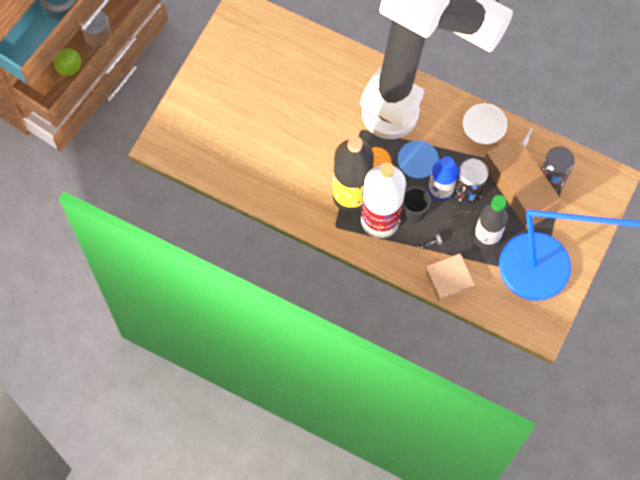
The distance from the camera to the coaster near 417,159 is 3.40 meters.
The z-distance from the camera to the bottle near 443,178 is 3.26 meters.
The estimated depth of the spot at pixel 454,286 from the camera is 3.26 meters.
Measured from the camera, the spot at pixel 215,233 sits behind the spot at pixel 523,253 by 0.97 meters.
